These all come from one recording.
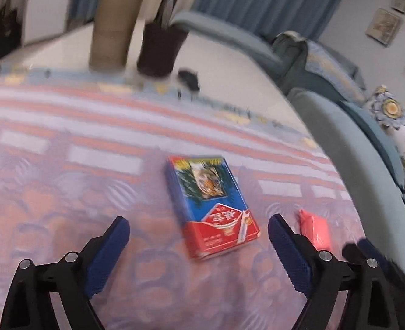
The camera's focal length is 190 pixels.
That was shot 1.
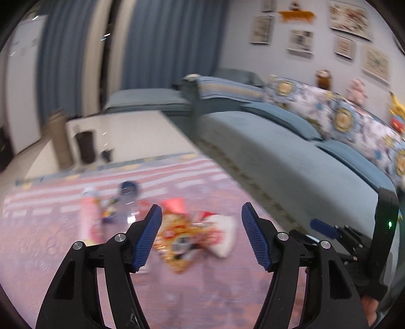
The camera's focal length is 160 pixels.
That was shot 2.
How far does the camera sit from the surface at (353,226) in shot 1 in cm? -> 23.7 cm
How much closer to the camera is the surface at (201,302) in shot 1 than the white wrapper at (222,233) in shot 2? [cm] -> 13.8 cm
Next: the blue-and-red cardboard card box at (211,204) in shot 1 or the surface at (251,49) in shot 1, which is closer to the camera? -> the blue-and-red cardboard card box at (211,204) in shot 1
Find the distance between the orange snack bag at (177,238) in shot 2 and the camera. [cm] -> 23.3 cm
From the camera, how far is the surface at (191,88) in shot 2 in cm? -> 118.1 cm
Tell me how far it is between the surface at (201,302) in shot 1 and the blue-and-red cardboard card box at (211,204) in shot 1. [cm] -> 7.8 cm
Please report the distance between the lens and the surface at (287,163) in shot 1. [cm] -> 26.0 cm
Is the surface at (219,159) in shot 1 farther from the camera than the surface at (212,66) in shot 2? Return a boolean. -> false
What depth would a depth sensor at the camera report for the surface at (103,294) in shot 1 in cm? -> 8.8 cm
